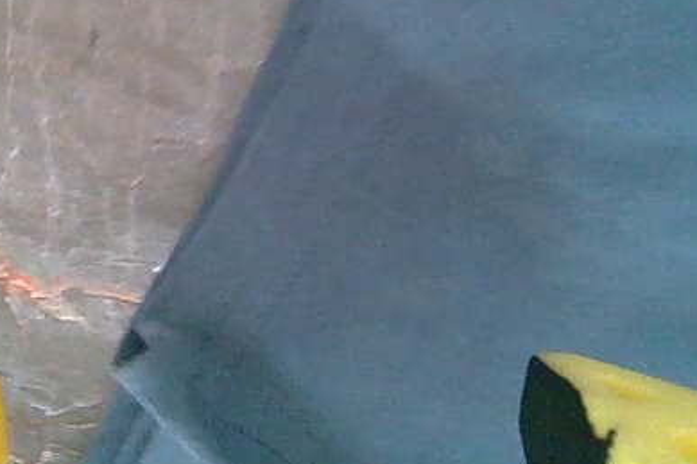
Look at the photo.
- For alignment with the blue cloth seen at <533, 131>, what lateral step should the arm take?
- Roughly 1.9 inches to the right for the blue cloth seen at <533, 131>.
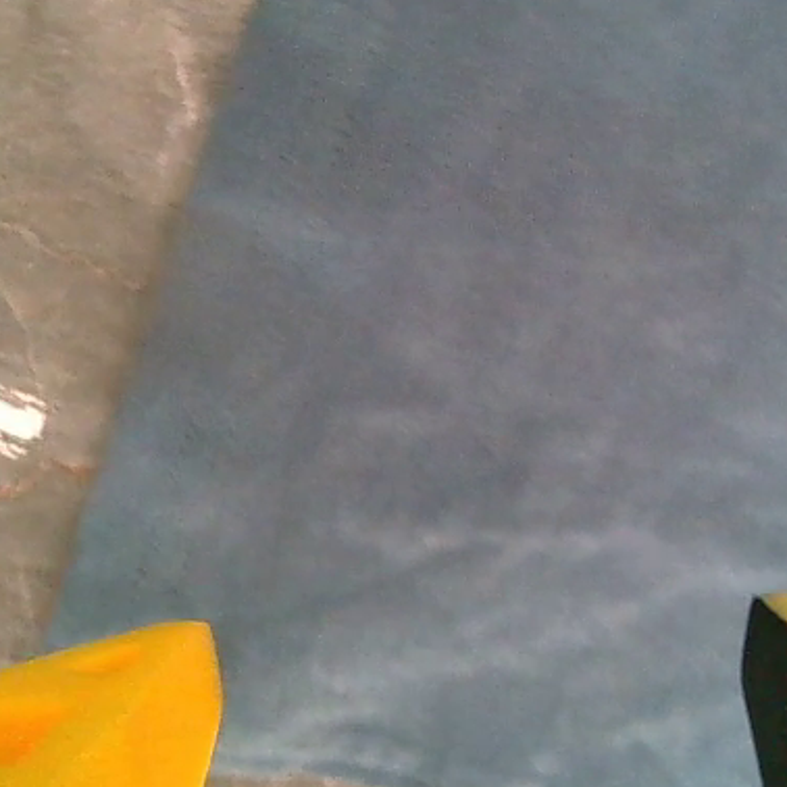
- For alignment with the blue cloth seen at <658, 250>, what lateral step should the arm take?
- Roughly 1.2 inches to the right for the blue cloth seen at <658, 250>.
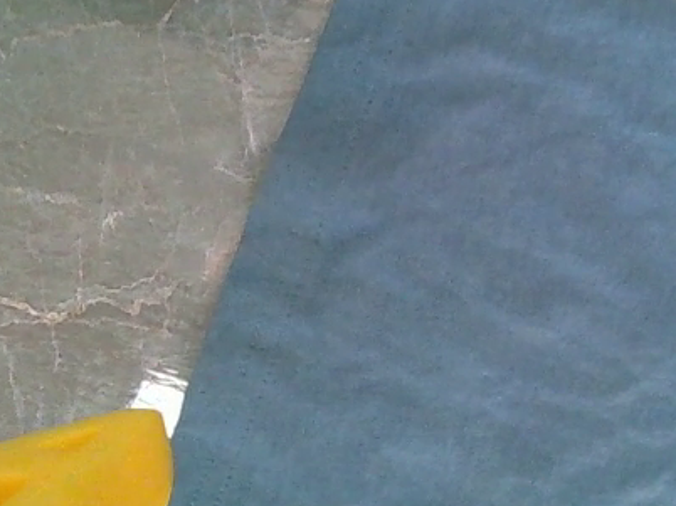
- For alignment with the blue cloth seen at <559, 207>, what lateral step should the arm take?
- Roughly 1.3 inches to the right for the blue cloth seen at <559, 207>.
